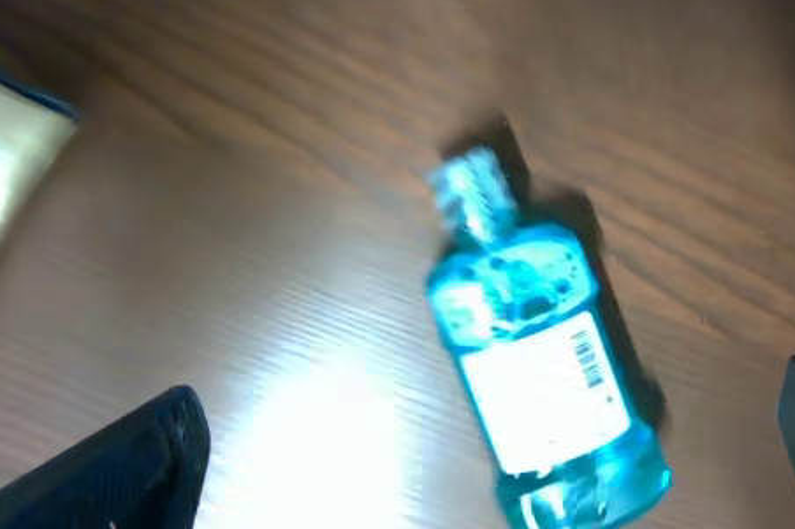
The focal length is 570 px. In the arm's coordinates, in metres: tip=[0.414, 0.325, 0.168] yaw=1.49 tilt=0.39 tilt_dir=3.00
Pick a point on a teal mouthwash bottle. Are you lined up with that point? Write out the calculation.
Teal mouthwash bottle: pixel (510, 283)
Spot straight below the gripper: (466, 280)
Error right in the image ~ 0.019 m
Error up in the image ~ -0.001 m
Image right, in the arm's axes = (cos(yaw), sin(yaw)) = (cos(1.49), sin(1.49)) = (0.081, 0.997)
Image up, in the arm's axes = (-sin(yaw), cos(yaw)) = (-0.997, 0.081)
Move = error right * image right + error up * image up = 0.019 * (0.081, 0.997) + (-0.001) * (-0.997, 0.081) = (0.003, 0.019) m
Goal = tip + move = (0.414, 0.325) + (0.003, 0.019) = (0.417, 0.344) m
Distance to move = sqrt(0.003**2 + 0.019**2) = 0.019 m
Lined up (within 0.02 m)? 0.019 < 0.02, so yes
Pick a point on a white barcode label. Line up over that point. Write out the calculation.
White barcode label: pixel (542, 382)
Spot straight below the gripper: (466, 280)
Error right in the image ~ 0.033 m
Error up in the image ~ -0.043 m
Image right, in the arm's axes = (cos(yaw), sin(yaw)) = (cos(1.49), sin(1.49)) = (0.081, 0.997)
Image up, in the arm's axes = (-sin(yaw), cos(yaw)) = (-0.997, 0.081)
Move = error right * image right + error up * image up = 0.033 * (0.081, 0.997) + (-0.043) * (-0.997, 0.081) = (0.046, 0.029) m
Goal = tip + move = (0.414, 0.325) + (0.046, 0.029) = (0.460, 0.354) m
Distance to move = sqrt(0.046**2 + 0.029**2) = 0.054 m
Lined up already (within 0.02 m)? 0.054 >= 0.02, so no
